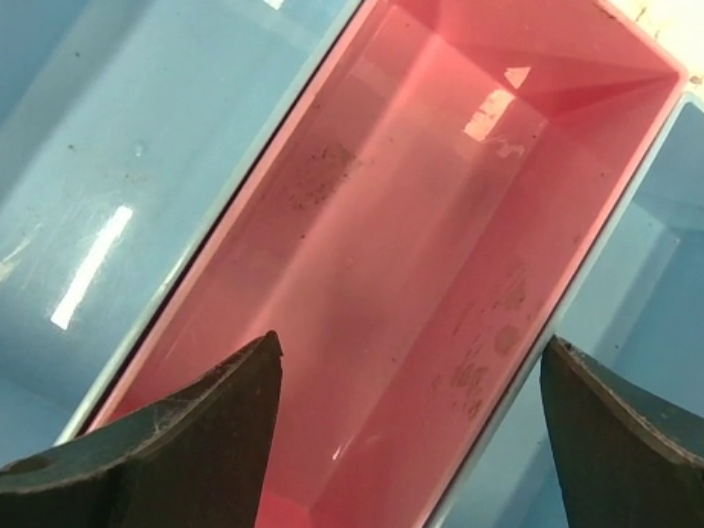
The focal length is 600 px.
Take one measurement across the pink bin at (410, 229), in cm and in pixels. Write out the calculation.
True size ≈ 7.4 cm
Edges: (239, 192), (520, 363)
Size in the image = √((520 - 239)² + (363 - 192)²) = 329 px
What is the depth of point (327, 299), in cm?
19.7
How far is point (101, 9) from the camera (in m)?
0.173
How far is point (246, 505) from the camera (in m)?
0.120
